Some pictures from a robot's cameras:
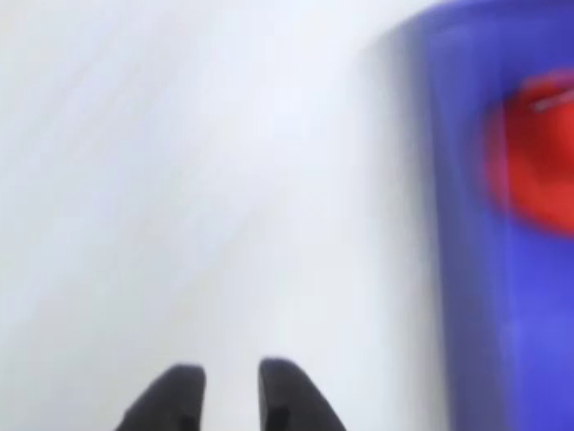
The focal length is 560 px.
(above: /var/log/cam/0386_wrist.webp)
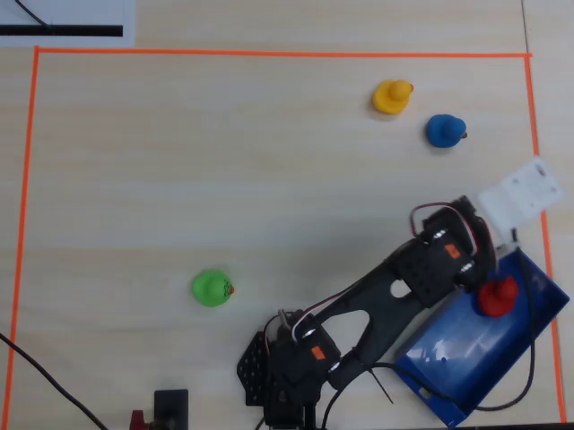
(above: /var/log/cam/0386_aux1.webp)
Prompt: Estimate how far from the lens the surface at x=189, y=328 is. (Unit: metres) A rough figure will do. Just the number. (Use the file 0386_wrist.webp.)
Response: 0.24

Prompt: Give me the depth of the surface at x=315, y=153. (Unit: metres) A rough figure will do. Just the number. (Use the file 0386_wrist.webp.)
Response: 0.25

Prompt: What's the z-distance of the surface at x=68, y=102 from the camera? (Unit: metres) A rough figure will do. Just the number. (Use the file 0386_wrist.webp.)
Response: 0.24

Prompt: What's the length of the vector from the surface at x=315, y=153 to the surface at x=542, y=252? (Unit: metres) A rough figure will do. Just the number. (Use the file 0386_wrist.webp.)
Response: 0.10

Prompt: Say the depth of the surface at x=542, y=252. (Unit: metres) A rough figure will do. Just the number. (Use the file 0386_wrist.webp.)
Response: 0.26

